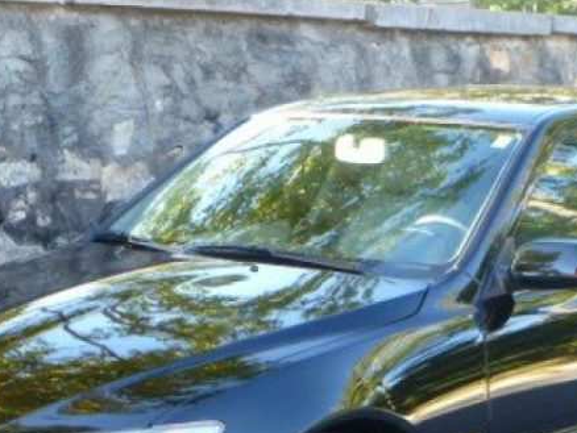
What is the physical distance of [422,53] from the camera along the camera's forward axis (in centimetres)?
950

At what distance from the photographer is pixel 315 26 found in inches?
347

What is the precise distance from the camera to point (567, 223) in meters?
5.22

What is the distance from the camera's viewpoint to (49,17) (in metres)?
7.58

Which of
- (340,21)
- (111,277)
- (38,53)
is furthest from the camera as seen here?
(340,21)

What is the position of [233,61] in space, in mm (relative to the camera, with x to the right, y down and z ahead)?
(-277, -788, 8360)

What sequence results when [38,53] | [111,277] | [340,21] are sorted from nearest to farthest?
[111,277], [38,53], [340,21]

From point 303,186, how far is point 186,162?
70 cm

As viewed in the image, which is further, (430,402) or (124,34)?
(124,34)

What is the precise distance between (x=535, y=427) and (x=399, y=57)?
15.6ft

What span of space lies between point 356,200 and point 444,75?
14.9ft

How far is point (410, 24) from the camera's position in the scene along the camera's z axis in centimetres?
937

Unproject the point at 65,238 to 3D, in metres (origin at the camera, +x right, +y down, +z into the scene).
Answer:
(-1.04, 0.10, 7.68)

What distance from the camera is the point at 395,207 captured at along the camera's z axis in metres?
5.17

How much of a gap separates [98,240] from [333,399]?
167 centimetres

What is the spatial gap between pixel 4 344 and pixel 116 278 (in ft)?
2.01

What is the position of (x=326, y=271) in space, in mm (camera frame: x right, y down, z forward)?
(112, 165, 4879)

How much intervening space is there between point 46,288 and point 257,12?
12.2ft

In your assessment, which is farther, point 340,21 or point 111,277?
point 340,21

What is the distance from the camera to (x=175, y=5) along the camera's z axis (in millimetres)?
8040

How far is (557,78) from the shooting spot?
10668 millimetres

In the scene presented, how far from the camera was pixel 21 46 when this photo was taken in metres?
7.46

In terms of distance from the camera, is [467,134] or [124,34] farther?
[124,34]
